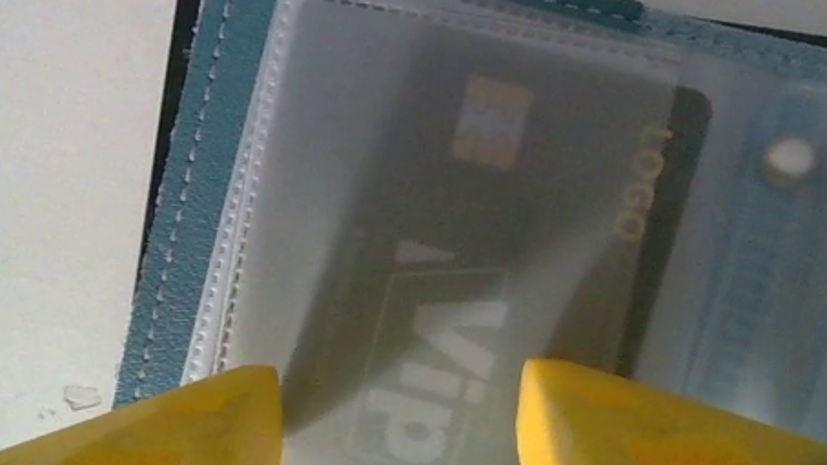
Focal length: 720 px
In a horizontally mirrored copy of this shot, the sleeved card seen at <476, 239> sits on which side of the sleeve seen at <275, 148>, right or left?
left
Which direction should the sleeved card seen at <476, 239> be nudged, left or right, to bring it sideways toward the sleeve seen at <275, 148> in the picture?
left
